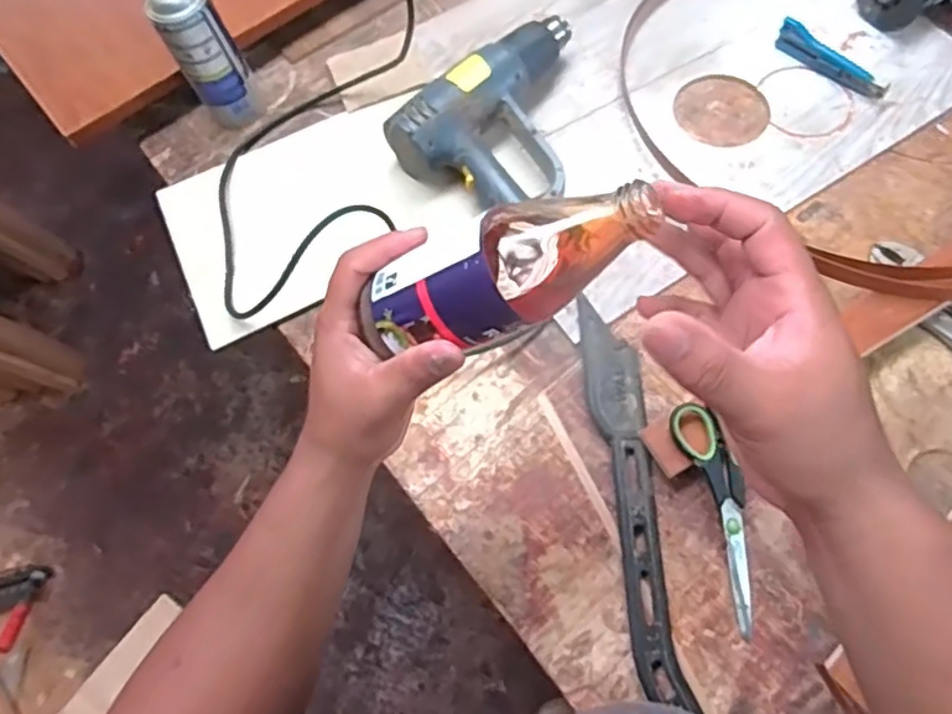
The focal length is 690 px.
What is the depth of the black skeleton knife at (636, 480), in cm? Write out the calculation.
Edges: (599, 315), (671, 705)
Physical size parallel to the image plane ≈ 35.1 cm
Apparent size = √((671 - 599)² + (705 - 315)²) = 397 px
Distance from the camera = focal length × physical size / apparent size = 690 × 35.1 / 397 = 61.0 cm
